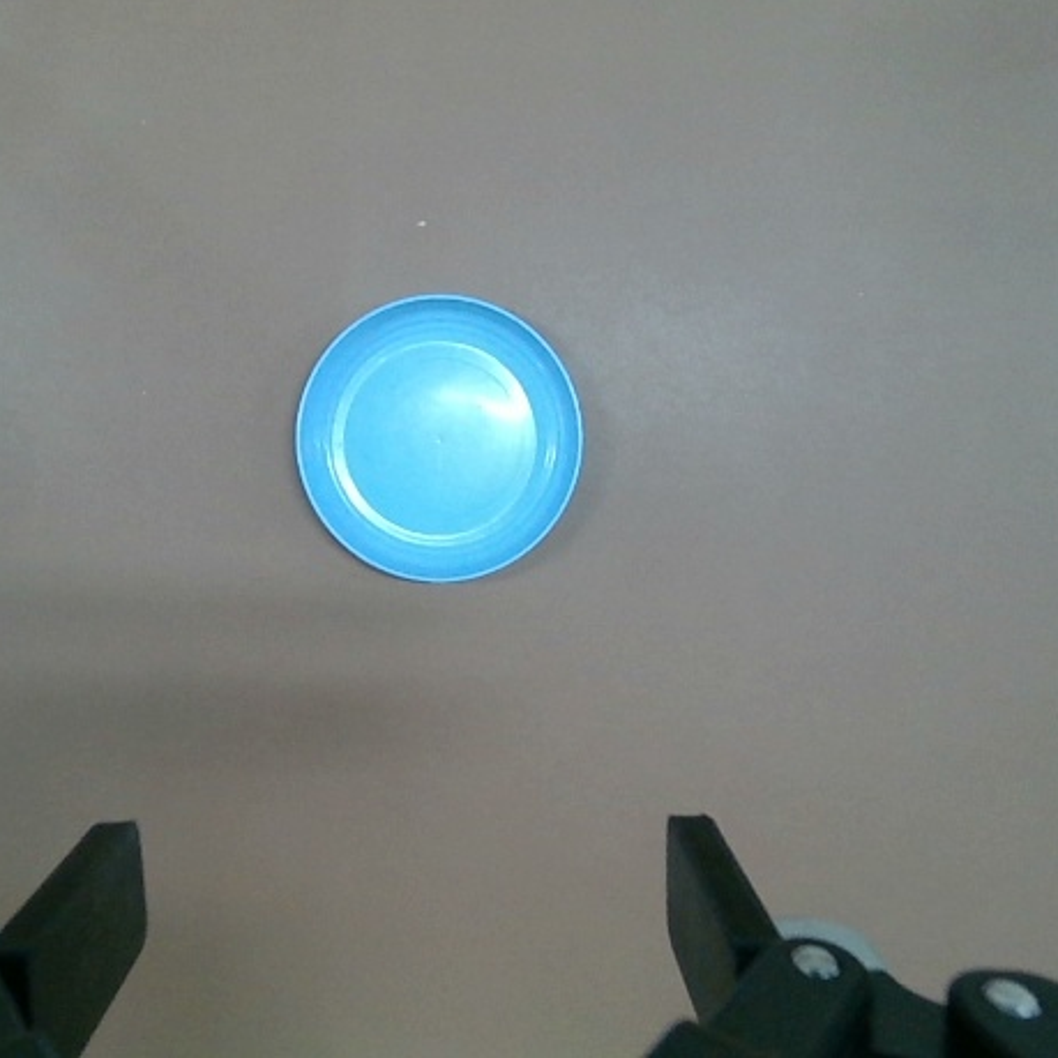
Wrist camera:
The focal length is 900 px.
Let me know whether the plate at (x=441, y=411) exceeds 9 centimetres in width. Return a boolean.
True

